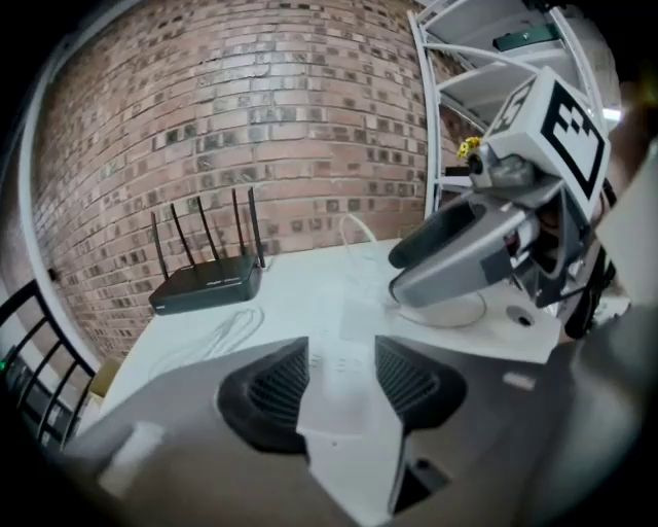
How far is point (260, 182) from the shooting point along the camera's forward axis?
1.344 ft

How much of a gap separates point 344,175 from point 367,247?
0.259 metres

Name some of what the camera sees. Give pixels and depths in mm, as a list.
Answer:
- white power strip (339,363): 165 mm

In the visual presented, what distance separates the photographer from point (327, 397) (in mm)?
128

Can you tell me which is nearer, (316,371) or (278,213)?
(316,371)

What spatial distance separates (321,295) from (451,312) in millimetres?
240

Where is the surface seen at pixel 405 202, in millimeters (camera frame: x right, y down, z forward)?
(291, -240, 575)

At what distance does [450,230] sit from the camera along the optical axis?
0.410 ft

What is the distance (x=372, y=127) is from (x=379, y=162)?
0.129 metres

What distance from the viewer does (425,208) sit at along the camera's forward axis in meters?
0.614

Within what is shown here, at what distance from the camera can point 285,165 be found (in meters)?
0.411

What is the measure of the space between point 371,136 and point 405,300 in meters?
0.578

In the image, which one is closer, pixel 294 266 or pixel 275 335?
pixel 275 335

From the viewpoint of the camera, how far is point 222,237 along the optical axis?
0.430 metres

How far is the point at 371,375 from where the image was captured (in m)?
0.149

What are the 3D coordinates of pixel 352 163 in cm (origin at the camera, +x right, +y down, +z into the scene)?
(6.0, -32.7, 46.3)

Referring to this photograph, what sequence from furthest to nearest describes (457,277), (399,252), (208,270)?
(208,270)
(399,252)
(457,277)

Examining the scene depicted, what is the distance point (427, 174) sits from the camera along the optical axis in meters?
0.553
